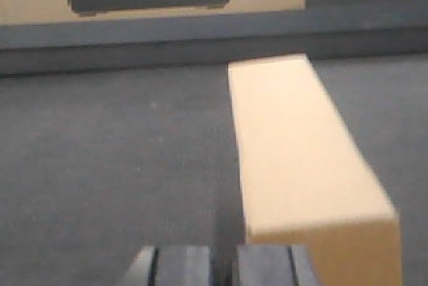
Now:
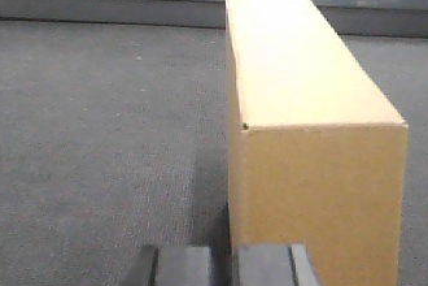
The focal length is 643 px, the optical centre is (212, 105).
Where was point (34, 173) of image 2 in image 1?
[64, 240]
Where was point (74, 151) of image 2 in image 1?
[100, 212]
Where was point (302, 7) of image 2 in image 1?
[299, 75]
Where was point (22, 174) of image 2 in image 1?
[53, 243]
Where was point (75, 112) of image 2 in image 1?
[98, 170]
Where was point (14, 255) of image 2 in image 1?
out of view
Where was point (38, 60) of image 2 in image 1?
[58, 117]
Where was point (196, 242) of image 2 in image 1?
out of view
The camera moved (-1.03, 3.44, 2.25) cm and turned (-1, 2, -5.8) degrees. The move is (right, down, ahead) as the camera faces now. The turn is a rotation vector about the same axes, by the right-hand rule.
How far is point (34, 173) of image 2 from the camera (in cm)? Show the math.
Same point in image 1: (64, 240)
Lens distortion: small
Without the rotation = (64, 240) rotated by (1, -2, 5.8) degrees = (28, 213)
Disparity in y = 213 - 173 = 40 px
Pixels from centre = 213 - 105 = 108 px
Depth = (focal length * move down - pixels from centre * move ahead) / disparity = (643 * 3.44 - 108 * 2.25) / 40 = (2211.92 - 243) / 40 = 1968.92 / 40 = 49.2 cm
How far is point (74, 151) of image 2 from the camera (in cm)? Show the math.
Same point in image 1: (100, 212)
Lens distortion: small
Without the rotation = (100, 212) rotated by (1, -2, 5.8) degrees = (67, 188)
Disparity in y = 188 - 151 = 37 px
Pixels from centre = 188 - 105 = 83 px
Depth = (focal length * move down - pixels from centre * move ahead) / disparity = (643 * 3.44 - 83 * 2.25) / 37 = (2211.92 - 186.75) / 37 = 2025.17 / 37 = 54.7 cm
